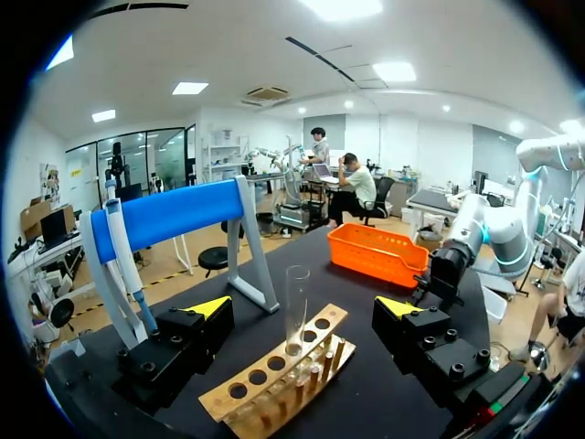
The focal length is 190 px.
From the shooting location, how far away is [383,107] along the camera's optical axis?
3833 millimetres

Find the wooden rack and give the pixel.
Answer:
(279, 369)

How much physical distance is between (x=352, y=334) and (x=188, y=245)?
8.692 ft

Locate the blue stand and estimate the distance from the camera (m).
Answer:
(175, 213), 0.242 m

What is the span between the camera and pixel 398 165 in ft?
14.61

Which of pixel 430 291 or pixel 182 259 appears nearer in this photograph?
pixel 430 291

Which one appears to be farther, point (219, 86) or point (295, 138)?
point (295, 138)

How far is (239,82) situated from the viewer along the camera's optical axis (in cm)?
267.9

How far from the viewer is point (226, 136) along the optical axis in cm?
407.3

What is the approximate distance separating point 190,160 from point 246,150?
1.80 metres

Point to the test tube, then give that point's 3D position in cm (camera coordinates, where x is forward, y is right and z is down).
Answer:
(296,310), at (17.6, -0.5, 7.9)

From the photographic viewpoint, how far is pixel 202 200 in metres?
0.28

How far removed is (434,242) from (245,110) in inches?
209.77

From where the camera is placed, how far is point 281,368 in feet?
0.83

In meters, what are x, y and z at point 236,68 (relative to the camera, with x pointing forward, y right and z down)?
(2.088, -1.002, -2.459)

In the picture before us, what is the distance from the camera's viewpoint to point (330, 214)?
262.1 centimetres

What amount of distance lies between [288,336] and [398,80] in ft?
12.36

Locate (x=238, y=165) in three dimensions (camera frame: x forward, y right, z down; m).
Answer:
(4.653, -1.642, -1.639)

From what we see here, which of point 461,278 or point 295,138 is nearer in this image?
point 461,278

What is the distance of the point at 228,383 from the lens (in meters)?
0.15
